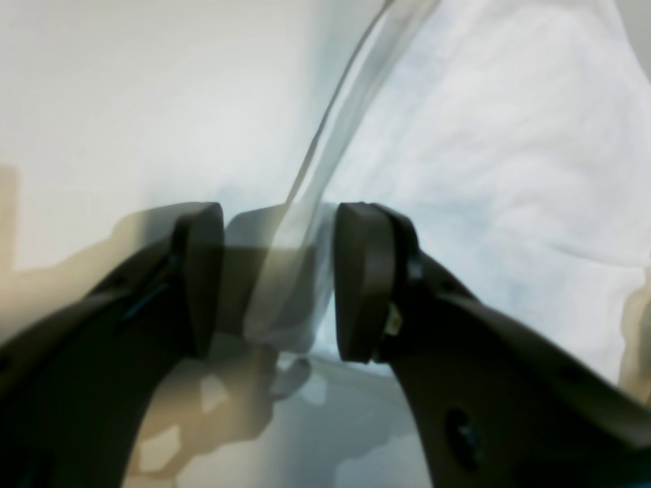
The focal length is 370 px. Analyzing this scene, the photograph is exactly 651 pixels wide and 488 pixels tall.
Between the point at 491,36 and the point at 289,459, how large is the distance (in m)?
0.186

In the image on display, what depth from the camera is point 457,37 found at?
0.475 ft

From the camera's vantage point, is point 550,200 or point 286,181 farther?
point 550,200

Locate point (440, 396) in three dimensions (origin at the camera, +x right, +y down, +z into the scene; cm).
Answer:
(2.4, 3.3, 8.1)

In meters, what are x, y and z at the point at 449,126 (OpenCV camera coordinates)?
(0.048, -0.046, 0.150)

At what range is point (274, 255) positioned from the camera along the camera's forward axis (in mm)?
127

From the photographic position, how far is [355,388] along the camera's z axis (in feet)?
0.502

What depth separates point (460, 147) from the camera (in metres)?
0.154

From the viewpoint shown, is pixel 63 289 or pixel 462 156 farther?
pixel 462 156

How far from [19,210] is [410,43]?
0.452 feet

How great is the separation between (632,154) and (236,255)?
0.210 metres

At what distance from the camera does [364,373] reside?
0.154 metres

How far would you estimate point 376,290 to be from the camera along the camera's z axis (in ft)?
0.272

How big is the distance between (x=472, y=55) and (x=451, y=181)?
49 mm

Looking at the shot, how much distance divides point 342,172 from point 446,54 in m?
0.062

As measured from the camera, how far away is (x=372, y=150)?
13.8 cm

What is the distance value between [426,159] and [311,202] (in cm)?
5.1

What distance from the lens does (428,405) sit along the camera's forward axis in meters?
0.085

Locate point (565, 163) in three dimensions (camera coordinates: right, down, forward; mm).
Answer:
(111, -37, 181)

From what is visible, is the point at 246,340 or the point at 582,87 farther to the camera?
the point at 582,87

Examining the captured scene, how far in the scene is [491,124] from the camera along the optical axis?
0.159 metres
